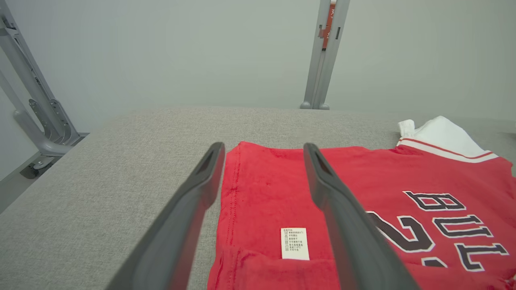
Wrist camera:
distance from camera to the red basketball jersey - 221 mm.
